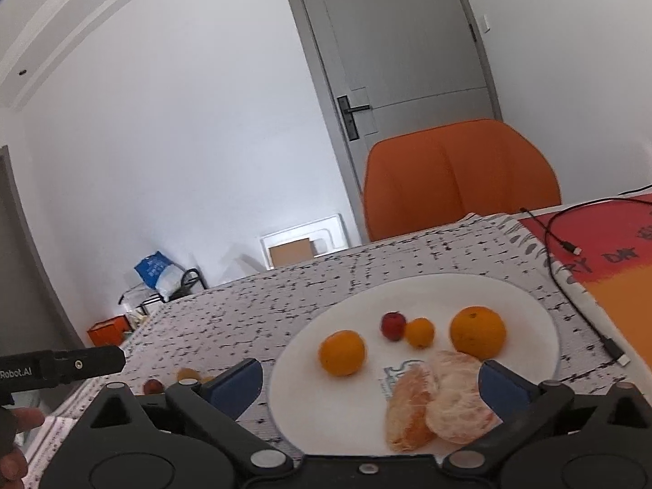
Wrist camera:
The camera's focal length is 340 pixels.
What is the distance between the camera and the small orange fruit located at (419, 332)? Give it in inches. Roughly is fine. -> Looks like 11 inches.
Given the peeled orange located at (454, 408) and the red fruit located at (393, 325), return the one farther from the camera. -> My answer is the red fruit.
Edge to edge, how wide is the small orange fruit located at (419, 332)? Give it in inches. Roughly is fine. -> Maybe 1 inch.
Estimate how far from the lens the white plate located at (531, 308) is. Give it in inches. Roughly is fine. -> That's 9 inches.
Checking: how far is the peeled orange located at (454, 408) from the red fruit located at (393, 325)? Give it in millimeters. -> Looks like 123 millimeters.
